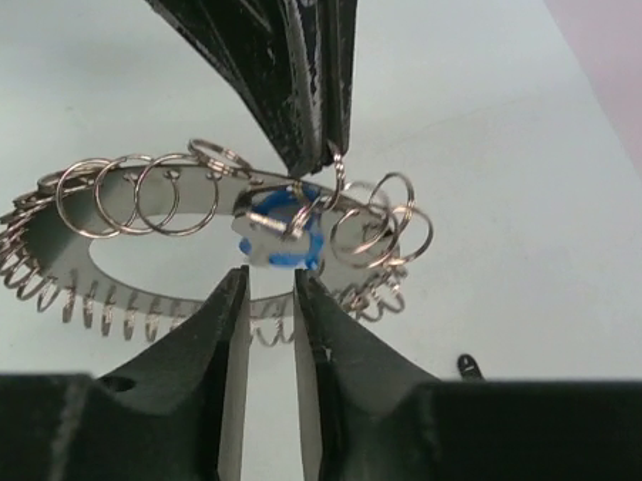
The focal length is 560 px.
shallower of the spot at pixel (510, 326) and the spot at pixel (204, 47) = the spot at pixel (204, 47)
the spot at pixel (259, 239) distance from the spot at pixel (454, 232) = 390 millimeters
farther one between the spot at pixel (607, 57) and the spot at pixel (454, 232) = the spot at pixel (607, 57)
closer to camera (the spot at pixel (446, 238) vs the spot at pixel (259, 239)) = the spot at pixel (259, 239)
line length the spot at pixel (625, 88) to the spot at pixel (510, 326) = 333 millimeters
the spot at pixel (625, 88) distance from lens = 650 millimeters
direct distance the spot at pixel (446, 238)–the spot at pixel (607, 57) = 331 millimeters
